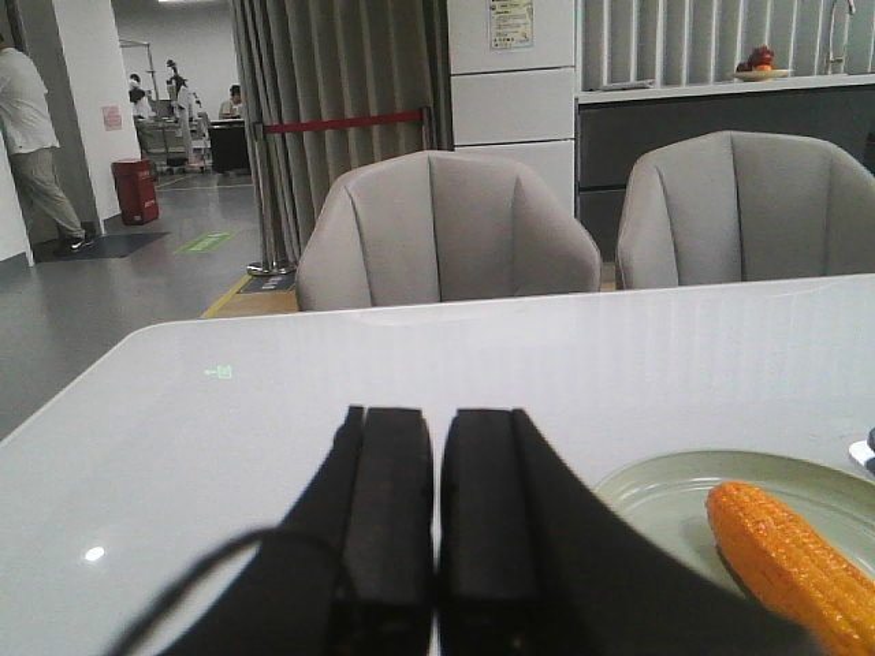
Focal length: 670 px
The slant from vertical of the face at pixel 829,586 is 85 deg.
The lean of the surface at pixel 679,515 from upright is 83 deg.
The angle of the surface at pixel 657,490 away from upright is 61 deg.
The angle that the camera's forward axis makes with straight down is 70 deg.
